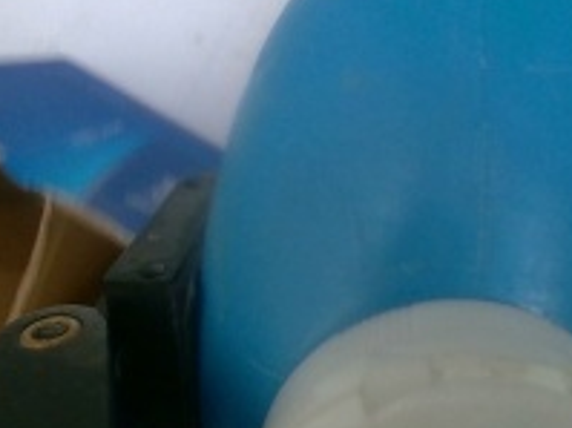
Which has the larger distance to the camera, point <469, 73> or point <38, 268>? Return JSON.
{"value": "point <38, 268>"}
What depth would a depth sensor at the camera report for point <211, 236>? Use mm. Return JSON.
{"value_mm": 81}
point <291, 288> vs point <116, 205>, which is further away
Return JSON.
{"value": "point <116, 205>"}
